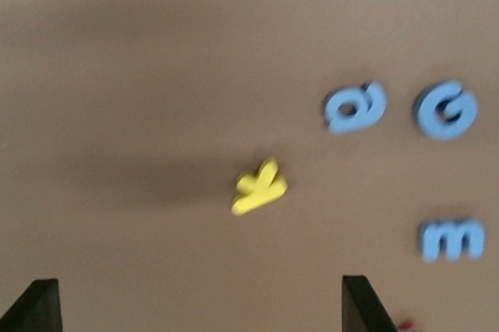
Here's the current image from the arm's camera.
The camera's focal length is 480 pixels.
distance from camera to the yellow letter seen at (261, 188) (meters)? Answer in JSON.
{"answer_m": 0.285}

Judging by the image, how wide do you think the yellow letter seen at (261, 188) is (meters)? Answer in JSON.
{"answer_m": 0.022}

